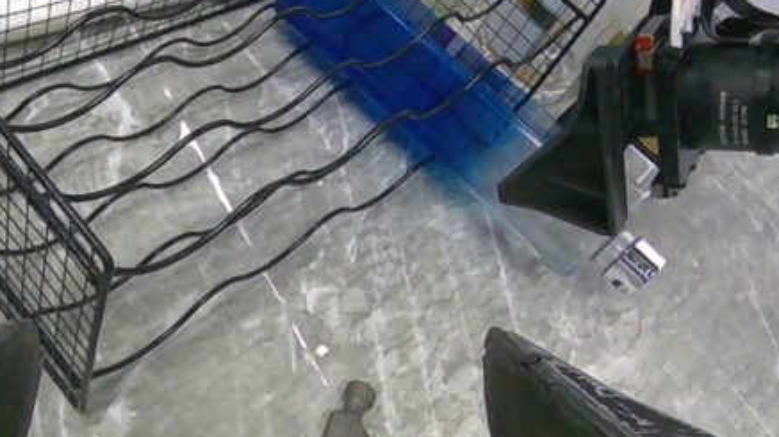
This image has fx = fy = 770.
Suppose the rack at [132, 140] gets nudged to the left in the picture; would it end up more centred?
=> No
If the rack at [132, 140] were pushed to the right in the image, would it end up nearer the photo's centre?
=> Yes
